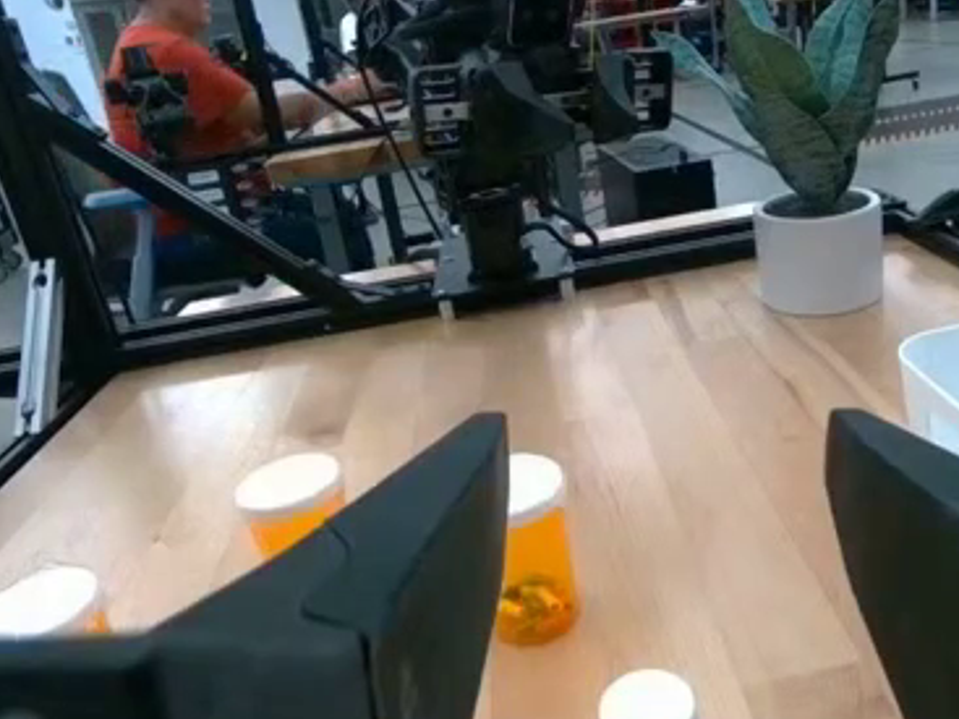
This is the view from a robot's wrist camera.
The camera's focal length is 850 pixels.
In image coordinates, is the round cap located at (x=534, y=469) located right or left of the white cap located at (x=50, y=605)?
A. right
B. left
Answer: A
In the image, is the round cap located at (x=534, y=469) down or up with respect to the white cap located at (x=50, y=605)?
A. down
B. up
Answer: B
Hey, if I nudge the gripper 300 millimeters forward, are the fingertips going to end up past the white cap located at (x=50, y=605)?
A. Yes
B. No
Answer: A
